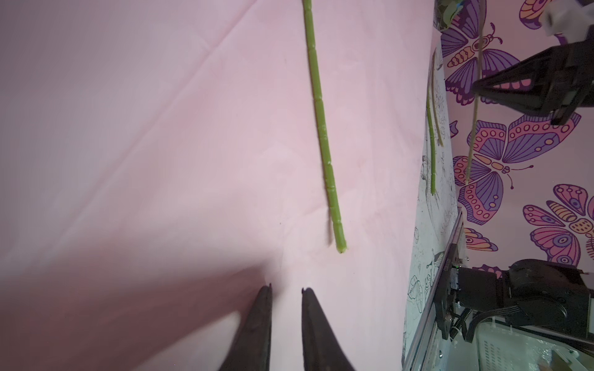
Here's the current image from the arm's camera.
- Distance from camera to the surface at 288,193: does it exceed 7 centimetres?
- yes
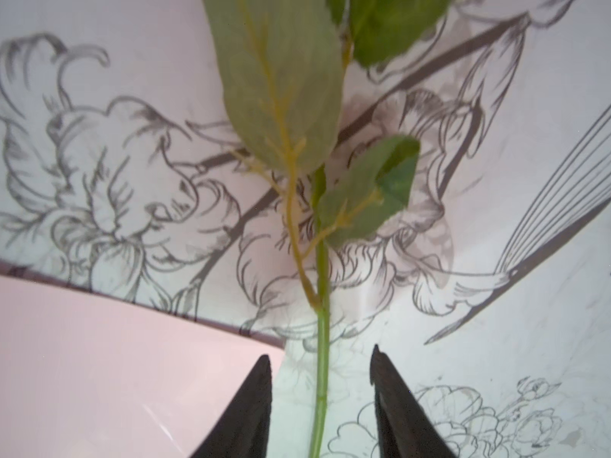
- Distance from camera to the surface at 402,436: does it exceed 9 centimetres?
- no
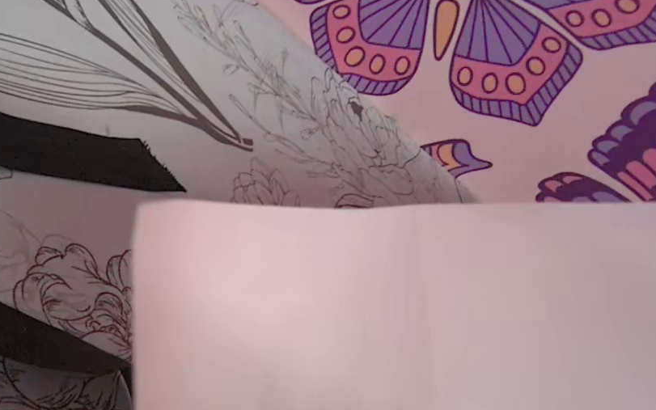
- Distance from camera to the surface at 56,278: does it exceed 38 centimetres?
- no
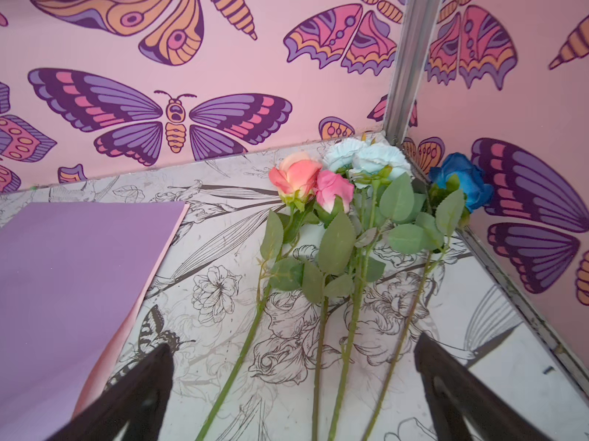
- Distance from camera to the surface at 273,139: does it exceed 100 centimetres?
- no
